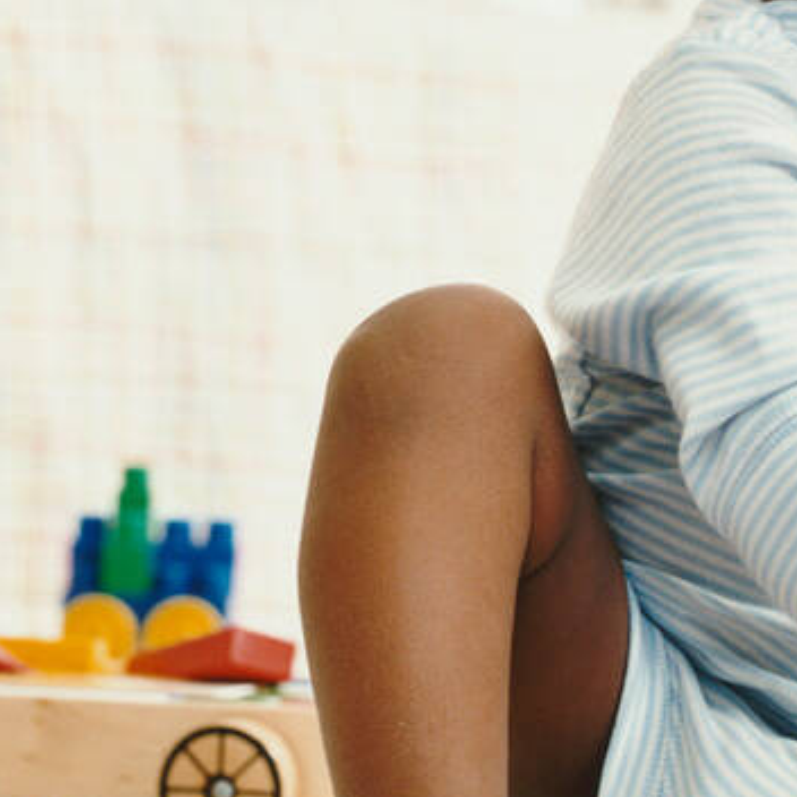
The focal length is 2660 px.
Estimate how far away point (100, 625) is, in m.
1.352
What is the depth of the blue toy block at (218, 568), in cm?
153.4
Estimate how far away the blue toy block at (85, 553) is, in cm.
154.7
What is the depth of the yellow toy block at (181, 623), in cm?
140.3
